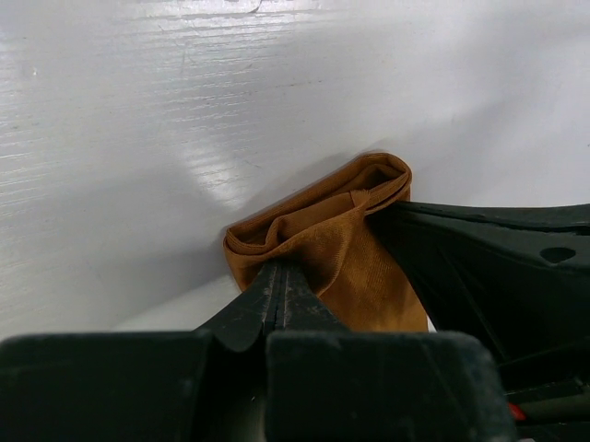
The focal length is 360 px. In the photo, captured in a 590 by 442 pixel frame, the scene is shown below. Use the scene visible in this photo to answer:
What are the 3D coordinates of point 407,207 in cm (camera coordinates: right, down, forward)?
(4.6, -0.8, 15.1)

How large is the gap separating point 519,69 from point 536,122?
0.045 meters

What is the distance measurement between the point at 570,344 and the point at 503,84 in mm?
148

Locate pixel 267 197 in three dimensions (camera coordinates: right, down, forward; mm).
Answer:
(-12, -12, 148)

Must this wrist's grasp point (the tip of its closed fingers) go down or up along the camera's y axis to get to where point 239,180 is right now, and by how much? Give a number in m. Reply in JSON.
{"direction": "up", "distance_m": 0.034}

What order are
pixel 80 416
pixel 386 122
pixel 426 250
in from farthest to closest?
pixel 386 122 → pixel 426 250 → pixel 80 416

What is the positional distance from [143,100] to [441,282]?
0.411 ft

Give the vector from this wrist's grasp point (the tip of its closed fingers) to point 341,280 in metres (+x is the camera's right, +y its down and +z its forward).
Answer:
(0.026, 0.009, 0.018)

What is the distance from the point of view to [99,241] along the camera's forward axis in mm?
121

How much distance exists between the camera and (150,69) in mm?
109

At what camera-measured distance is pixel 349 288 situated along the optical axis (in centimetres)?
17.2

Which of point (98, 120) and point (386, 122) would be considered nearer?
point (98, 120)

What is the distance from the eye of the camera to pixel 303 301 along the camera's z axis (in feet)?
0.315

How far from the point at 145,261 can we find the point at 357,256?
0.296ft

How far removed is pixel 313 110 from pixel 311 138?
0.011 metres

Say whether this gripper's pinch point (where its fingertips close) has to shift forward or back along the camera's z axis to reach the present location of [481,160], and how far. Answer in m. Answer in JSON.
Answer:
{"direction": "forward", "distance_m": 0.062}

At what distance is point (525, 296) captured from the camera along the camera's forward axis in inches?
4.38

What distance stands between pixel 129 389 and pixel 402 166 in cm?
14.2

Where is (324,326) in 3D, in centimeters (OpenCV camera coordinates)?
(0.6, 2.2, 7.9)

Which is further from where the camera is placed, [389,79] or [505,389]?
[389,79]

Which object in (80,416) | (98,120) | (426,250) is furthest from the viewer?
(426,250)

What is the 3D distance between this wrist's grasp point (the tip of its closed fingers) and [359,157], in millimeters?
58

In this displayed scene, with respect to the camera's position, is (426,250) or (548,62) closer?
(426,250)

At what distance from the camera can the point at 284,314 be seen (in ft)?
0.287

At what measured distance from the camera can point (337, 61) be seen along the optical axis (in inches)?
5.48

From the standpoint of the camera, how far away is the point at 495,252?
0.381 feet

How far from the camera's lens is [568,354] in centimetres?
10.3
